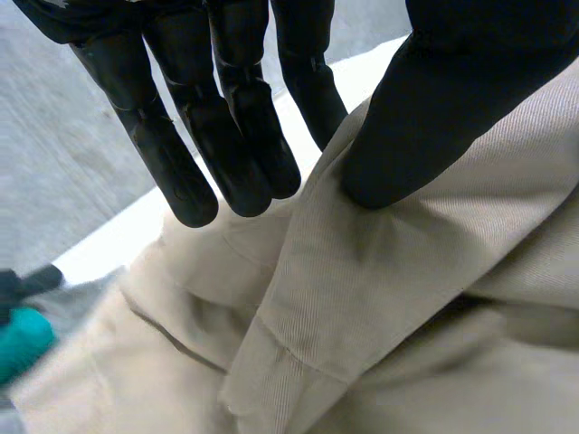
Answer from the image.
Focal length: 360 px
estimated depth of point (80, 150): 598 mm
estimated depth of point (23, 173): 551 mm
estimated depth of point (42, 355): 252 mm
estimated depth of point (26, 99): 545 mm
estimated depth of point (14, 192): 546 mm
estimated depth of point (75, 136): 592 mm
